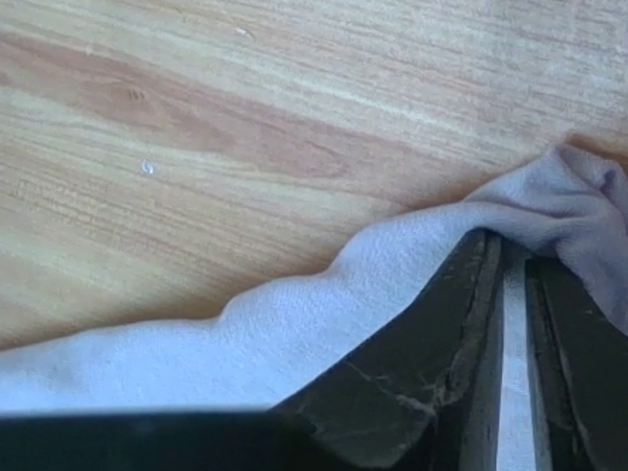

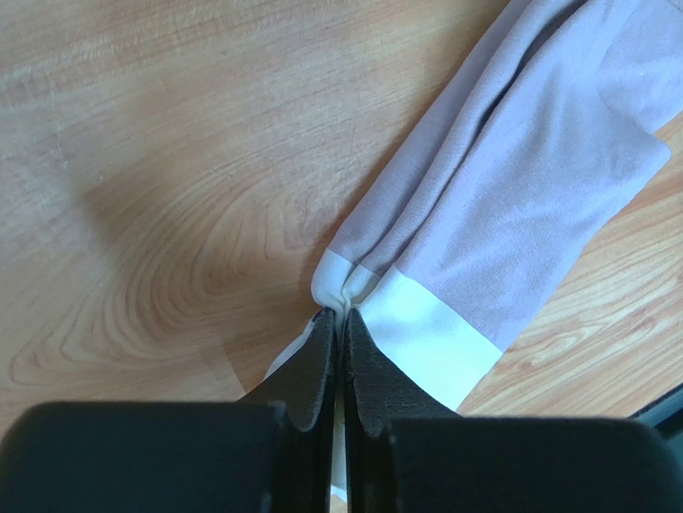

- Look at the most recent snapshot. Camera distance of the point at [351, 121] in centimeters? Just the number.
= 13.4
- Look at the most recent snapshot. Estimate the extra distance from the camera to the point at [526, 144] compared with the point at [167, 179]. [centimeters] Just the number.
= 2.5
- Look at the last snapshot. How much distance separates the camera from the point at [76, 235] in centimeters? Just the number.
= 11.8
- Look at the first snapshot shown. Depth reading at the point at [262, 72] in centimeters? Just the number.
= 17.3
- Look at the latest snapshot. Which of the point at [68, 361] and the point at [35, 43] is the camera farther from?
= point at [68, 361]
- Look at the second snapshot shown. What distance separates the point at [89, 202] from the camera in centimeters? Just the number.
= 11.6
